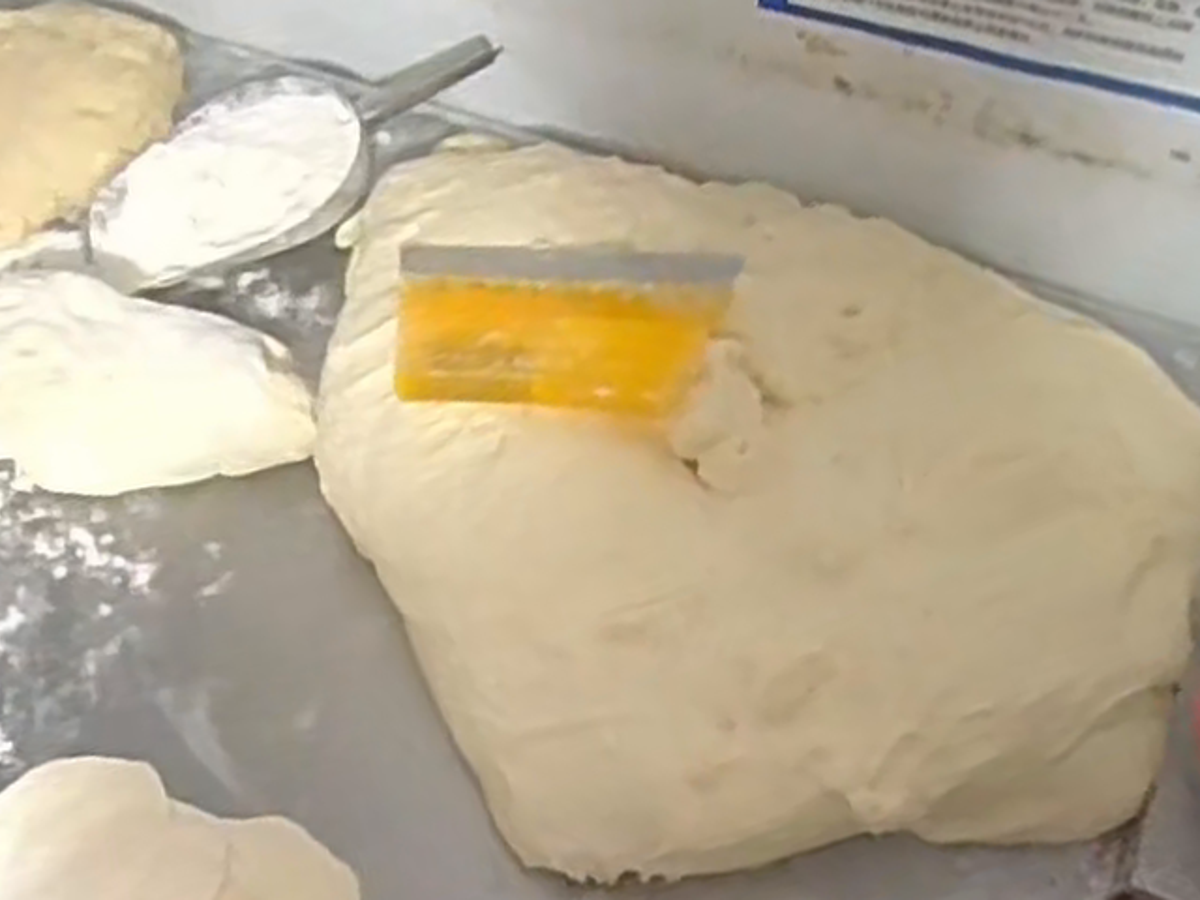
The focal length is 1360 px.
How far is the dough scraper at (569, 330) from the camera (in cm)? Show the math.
Edge pixels: (398, 302), (720, 321)
Real size ≈ 18.4 cm
Size in pixels = √((720 − 398)² + (321 − 302)²) = 323 px
Depth = focal length × real size / size in pixels = 1360 × 18.4 / 323 = 77.5 cm
